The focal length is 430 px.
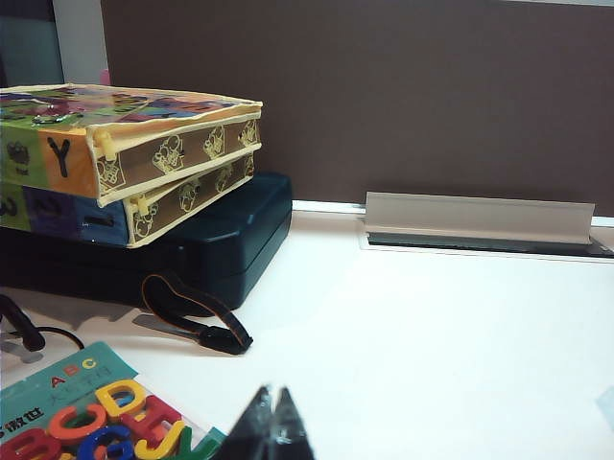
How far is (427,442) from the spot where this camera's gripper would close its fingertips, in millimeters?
263

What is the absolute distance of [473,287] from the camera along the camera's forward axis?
1.748 ft

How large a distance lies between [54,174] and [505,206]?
0.619 metres

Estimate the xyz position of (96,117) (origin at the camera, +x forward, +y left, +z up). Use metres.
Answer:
(0.406, 0.202, 0.106)

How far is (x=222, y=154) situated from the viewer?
489 mm

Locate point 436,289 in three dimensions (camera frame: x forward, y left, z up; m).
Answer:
(0.523, -0.145, -0.071)

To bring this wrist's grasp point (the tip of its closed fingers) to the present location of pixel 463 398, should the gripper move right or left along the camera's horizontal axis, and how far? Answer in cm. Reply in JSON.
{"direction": "right", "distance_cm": 13.1}

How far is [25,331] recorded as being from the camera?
14.47 inches

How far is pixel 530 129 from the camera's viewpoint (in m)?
0.686

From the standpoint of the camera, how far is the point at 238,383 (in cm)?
35.9

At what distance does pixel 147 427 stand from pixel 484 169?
0.625 meters

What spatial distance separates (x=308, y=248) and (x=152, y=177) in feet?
0.892

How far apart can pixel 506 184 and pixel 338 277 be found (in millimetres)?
366

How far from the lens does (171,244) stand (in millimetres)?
418

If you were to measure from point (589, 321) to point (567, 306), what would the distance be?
3.2cm

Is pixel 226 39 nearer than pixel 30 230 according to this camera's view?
No

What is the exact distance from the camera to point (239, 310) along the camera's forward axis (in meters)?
0.462

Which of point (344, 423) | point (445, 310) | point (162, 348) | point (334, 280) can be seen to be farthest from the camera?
point (334, 280)

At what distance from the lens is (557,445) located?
1.042ft

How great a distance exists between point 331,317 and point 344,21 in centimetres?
43.6

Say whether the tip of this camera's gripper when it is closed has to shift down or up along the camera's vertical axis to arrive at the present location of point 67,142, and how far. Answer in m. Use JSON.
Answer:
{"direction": "up", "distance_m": 0.106}

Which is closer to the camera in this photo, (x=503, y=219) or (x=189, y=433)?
(x=189, y=433)

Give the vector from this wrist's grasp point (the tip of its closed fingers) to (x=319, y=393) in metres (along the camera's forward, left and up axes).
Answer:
(0.259, -0.013, -0.094)

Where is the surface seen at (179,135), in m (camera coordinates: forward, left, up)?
(0.418, 0.130, 0.092)

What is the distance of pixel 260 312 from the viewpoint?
0.457m

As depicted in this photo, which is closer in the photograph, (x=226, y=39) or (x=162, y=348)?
(x=162, y=348)

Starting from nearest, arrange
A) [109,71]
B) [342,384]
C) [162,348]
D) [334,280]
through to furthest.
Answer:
[342,384]
[162,348]
[334,280]
[109,71]
